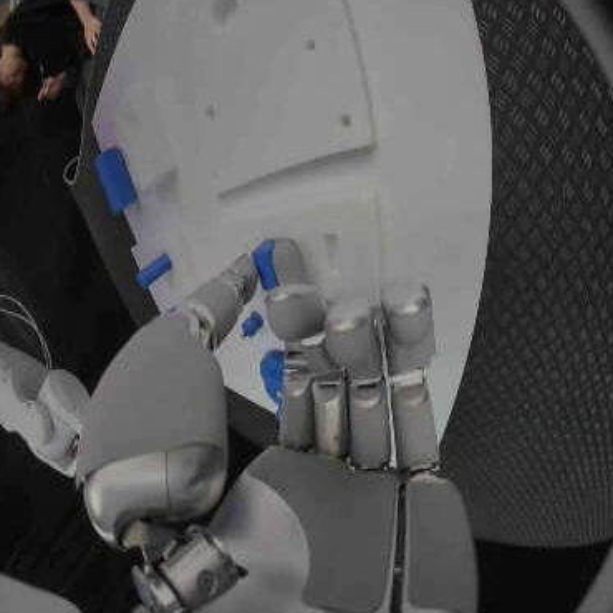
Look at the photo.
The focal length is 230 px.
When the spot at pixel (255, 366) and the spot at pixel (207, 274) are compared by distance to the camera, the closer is the spot at pixel (207, 274).
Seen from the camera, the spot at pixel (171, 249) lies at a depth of 7.8 in.
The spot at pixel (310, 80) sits 3.2 in from the camera.
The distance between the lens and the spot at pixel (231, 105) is 4.1 in.
